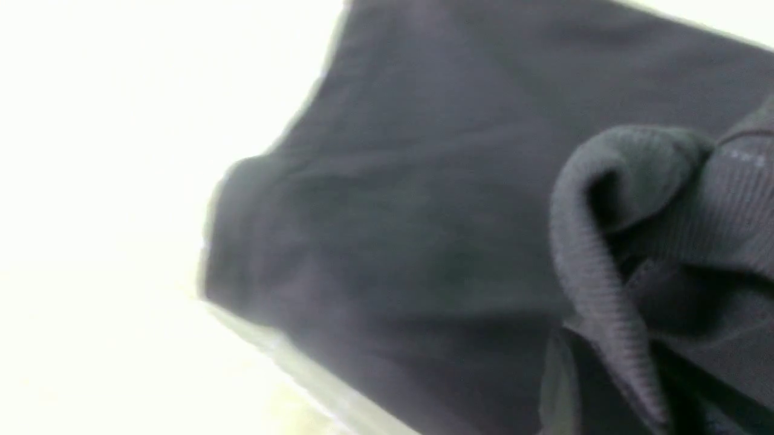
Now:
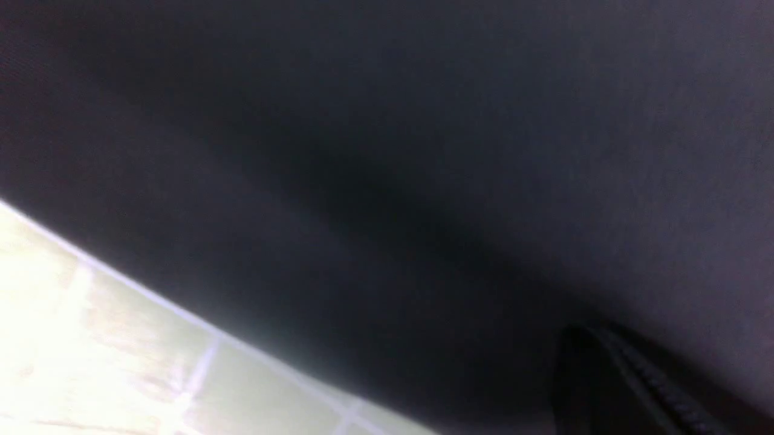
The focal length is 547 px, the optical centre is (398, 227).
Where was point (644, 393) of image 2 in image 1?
on the gripper
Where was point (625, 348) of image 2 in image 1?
on the gripper
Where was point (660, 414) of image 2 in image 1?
on the gripper
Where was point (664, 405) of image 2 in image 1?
on the gripper
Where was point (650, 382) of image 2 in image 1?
on the gripper
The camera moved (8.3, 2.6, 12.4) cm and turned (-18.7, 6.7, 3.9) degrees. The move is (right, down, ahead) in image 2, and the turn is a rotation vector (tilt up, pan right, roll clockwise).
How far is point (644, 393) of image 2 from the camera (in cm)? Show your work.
In image 1: it moves with the camera, so can't triangulate
Estimated depth ~ 8.6 cm
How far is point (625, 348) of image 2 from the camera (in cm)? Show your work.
In image 1: it moves with the camera, so can't triangulate
Estimated depth ~ 10.0 cm
